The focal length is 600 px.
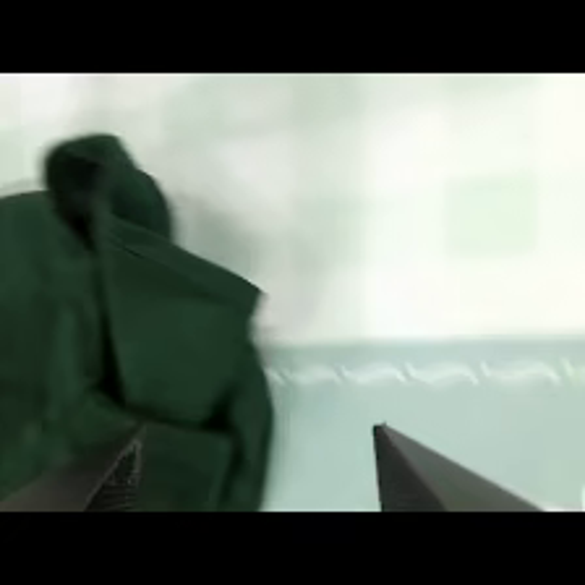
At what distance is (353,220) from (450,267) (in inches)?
2.18

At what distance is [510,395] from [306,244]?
130 mm

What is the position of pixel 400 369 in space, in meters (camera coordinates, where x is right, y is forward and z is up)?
(0.077, 0.315, -0.023)

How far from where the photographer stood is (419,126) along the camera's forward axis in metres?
0.294

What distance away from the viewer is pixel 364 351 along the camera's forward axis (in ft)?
1.060

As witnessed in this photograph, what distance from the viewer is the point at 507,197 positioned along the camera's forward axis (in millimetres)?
280

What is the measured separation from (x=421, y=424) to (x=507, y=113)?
6.17 inches

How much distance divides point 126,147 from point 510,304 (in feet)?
0.791

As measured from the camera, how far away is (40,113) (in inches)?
15.89

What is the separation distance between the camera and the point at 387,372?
319 mm

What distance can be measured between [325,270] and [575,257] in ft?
0.394

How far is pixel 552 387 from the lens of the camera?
28.2 centimetres

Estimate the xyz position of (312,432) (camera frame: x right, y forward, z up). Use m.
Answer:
(0.034, 0.346, -0.062)

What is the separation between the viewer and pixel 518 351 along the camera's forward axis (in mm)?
286

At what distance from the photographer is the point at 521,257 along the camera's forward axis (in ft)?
0.922

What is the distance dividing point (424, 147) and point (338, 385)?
132 millimetres

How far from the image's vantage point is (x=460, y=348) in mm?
299

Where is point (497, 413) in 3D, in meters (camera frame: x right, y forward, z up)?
(0.120, 0.295, -0.044)
